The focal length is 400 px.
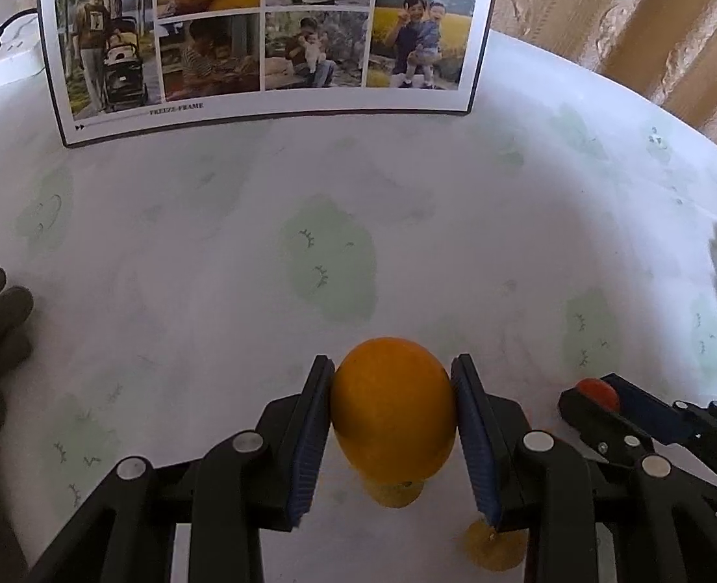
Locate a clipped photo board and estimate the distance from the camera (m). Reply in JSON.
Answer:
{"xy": [267, 17], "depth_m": 0.189}

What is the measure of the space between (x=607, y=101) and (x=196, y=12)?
14.17 inches

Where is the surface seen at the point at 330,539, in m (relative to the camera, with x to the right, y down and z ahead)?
(-0.014, 0.105, 0.145)

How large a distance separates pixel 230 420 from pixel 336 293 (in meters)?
0.078

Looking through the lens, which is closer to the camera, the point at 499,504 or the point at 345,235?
the point at 499,504

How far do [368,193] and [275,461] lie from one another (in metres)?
0.172

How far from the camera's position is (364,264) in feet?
0.666

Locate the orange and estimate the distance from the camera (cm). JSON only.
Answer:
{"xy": [394, 411], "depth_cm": 10.4}

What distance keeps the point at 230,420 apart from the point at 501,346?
0.135 metres

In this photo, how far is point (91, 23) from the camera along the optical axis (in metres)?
0.157

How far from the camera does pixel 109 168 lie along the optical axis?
0.682 feet

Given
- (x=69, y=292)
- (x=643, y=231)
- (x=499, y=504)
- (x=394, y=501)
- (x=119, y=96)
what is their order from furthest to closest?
(x=643, y=231) → (x=119, y=96) → (x=69, y=292) → (x=394, y=501) → (x=499, y=504)

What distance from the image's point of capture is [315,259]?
200 mm

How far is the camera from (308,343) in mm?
182

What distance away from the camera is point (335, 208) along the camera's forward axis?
21.5cm

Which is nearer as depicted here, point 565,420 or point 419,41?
point 565,420

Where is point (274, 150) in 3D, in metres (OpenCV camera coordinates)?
(-0.052, -0.084, 0.228)

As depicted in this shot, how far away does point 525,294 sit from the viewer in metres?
0.208

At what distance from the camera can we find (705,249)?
0.251 metres
